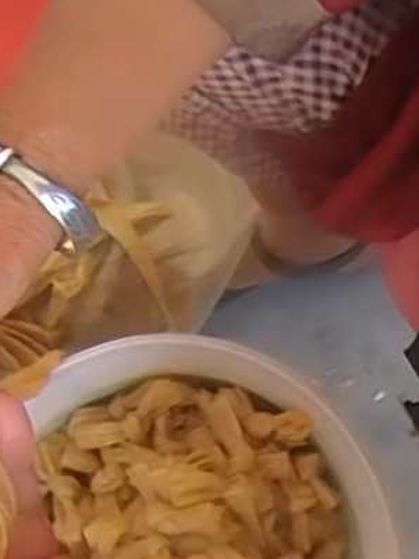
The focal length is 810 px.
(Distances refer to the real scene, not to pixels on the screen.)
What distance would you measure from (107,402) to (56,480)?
63 millimetres

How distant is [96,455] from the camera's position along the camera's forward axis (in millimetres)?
542

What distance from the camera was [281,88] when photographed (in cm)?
39.1

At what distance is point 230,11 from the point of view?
283 mm

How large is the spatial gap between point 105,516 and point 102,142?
326 millimetres

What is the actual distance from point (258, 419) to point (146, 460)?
0.08 m

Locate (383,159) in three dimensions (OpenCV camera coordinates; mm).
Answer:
(87, -60, 405)

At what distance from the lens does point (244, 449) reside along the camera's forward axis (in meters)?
0.51

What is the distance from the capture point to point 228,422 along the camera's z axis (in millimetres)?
514

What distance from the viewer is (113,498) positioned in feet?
1.71

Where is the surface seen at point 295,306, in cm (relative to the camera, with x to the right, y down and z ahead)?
(8.1, 2.6, 75.5)

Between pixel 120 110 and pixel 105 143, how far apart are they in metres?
0.01

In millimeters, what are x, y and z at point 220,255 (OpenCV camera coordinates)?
(10, -20, 685)

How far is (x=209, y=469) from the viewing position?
49.0 cm

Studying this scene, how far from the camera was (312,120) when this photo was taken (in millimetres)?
410

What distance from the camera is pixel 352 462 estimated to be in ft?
1.54
